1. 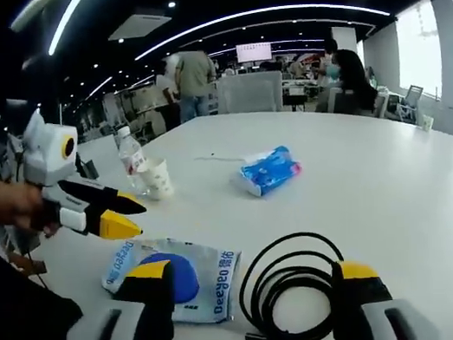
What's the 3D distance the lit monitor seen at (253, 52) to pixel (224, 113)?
~276.9 cm
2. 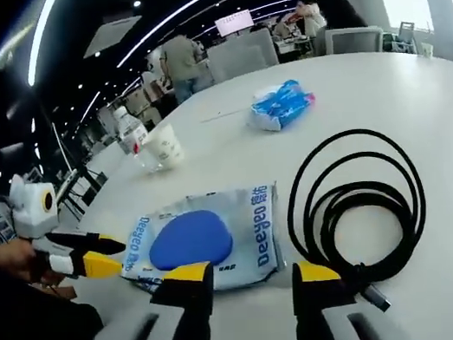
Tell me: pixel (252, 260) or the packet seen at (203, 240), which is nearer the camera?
pixel (252, 260)
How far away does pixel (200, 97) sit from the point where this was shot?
~98.0 cm
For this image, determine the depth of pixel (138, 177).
~47.5 cm
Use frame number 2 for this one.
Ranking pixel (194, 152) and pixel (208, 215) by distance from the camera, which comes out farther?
pixel (194, 152)
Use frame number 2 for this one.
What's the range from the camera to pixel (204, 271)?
~9.3 cm
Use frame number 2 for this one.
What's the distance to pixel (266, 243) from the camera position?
~14.7 cm
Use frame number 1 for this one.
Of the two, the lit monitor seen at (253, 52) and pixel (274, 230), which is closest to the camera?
pixel (274, 230)
